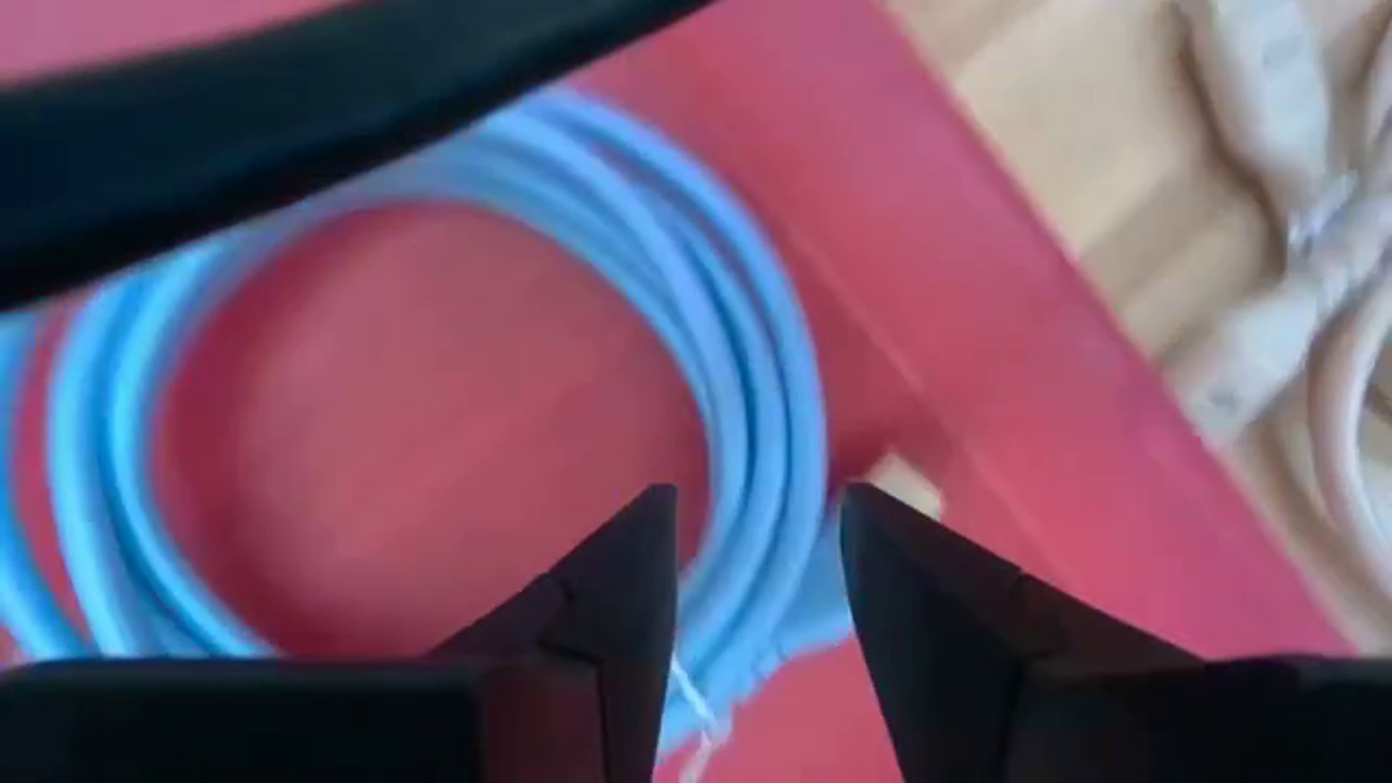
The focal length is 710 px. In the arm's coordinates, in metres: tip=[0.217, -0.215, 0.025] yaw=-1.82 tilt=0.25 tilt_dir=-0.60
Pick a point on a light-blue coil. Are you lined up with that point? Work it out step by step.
Light-blue coil: at (740, 373)
Spot straight below the gripper: (747, 491)
Gap right in the image ~ -0.001 m
Gap up in the image ~ 0.021 m
Image right, in the arm's axes = (cos(yaw), sin(yaw)) = (cos(-1.82), sin(-1.82)) = (-0.247, -0.969)
Image up, in the arm's axes = (-sin(yaw), cos(yaw)) = (0.969, -0.247)
Move = gap right * image right + gap up * image up = -0.001 * (-0.247, -0.969) + 0.021 * (0.969, -0.247) = (0.021, -0.004) m
Goal = tip + move = (0.217, -0.215) + (0.021, -0.004) = (0.238, -0.219) m
Length of the move = sqrt(0.021**2 + (-0.004)**2) = 0.021 m
Lined up (within 0.02 m)? 0.021 >= 0.02, so no
